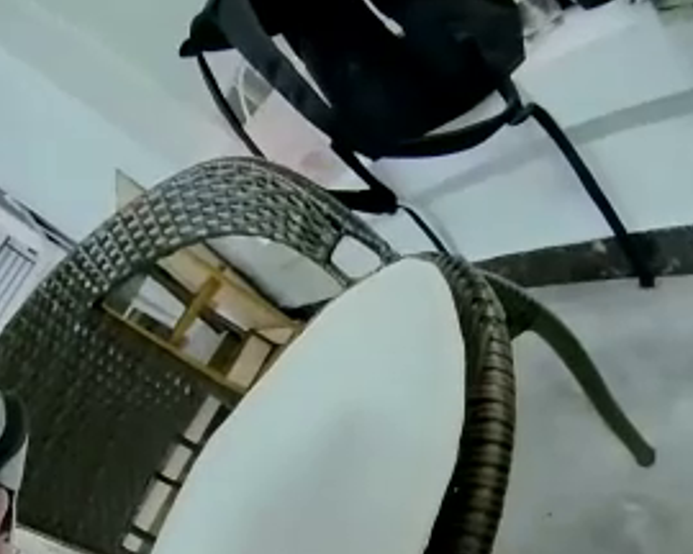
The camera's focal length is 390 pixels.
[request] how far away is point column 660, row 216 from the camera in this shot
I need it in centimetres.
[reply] Somewhere near 49.1 cm.
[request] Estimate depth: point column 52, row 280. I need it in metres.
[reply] It's 0.446 m away.
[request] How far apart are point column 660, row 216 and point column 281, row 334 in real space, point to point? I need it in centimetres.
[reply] Around 138.1 cm.
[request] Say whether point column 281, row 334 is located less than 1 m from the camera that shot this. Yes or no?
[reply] No.
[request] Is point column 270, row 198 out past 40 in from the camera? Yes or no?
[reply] No.
